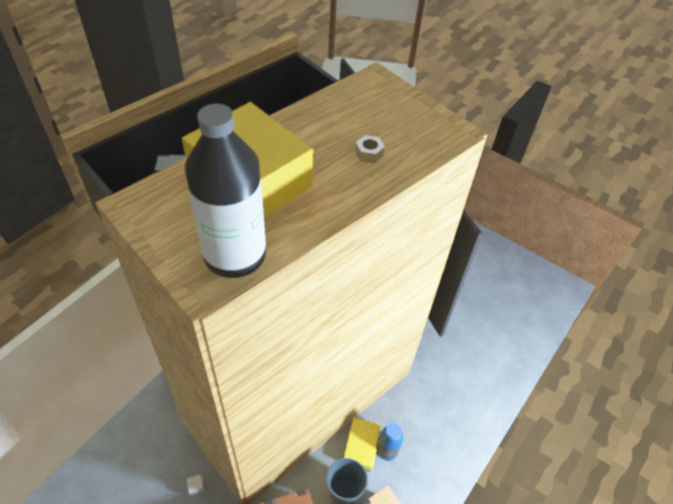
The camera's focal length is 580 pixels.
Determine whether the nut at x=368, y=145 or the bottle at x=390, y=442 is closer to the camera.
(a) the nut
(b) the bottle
(a) the nut

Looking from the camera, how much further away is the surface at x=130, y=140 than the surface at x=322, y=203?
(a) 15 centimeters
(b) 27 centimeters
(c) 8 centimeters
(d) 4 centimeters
(a) 15 centimeters

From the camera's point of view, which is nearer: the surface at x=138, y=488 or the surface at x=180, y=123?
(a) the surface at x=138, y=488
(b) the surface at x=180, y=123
(b) the surface at x=180, y=123

